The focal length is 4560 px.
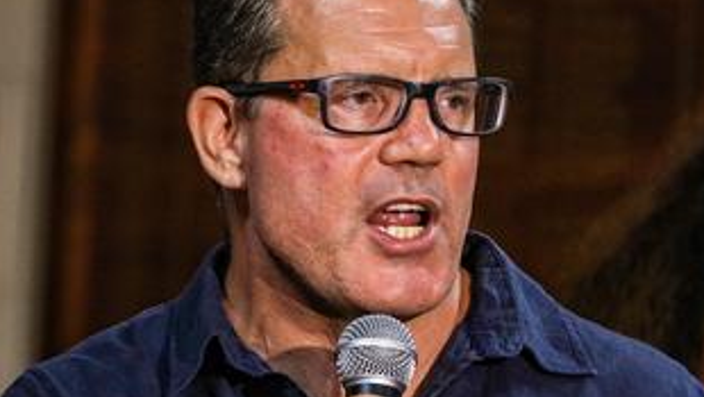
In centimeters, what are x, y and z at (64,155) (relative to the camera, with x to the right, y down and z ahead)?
(-55, -8, 875)

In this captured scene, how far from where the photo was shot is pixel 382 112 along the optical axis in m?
3.68

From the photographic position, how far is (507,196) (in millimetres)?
8261

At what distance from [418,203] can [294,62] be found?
192 mm

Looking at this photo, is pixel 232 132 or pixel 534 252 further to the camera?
pixel 534 252

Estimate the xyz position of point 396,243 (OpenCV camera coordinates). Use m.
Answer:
(0.04, 0.04, 3.65)

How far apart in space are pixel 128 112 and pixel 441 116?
5060 millimetres

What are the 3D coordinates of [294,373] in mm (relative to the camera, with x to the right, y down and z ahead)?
(-49, 147, 3848)

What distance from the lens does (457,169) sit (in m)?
3.70

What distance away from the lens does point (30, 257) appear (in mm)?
8786

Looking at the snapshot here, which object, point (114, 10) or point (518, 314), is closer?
point (518, 314)

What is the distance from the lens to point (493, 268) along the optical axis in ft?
13.0

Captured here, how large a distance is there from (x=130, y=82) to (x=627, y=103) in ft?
3.56

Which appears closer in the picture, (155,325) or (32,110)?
(155,325)

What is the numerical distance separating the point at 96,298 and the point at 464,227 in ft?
16.5

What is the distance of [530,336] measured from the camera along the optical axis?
3855 mm

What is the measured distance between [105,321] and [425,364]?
194 inches

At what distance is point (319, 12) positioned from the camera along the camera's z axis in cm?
377

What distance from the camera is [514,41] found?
8230mm

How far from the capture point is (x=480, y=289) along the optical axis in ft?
12.8

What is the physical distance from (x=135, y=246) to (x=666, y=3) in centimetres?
125
